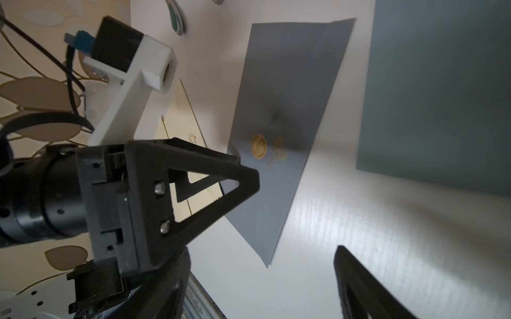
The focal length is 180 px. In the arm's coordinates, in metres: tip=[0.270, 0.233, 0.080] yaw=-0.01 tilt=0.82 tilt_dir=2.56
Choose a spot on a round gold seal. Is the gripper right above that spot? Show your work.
Round gold seal: pixel (258, 144)
Where the gripper would land: (319, 217)
Offset right in the image ~ -0.069 m
Offset up in the image ~ 0.057 m
Image right, in the arm's axes = (cos(yaw), sin(yaw)) = (cos(-0.01), sin(-0.01)) = (1.000, -0.010)
Image up, in the arm's axes = (-sin(yaw), cos(yaw)) = (0.010, 1.000)
Move = offset right * image right + offset up * image up = -0.069 * (1.000, -0.010) + 0.057 * (0.010, 1.000) = (-0.068, 0.058) m
New position = tip + move = (0.270, 0.233) + (-0.068, 0.058) = (0.202, 0.291) m
Distance to move = sqrt((-0.068)**2 + 0.058**2) = 0.089 m
Lined up (within 0.02 m)? 0.089 >= 0.02, so no
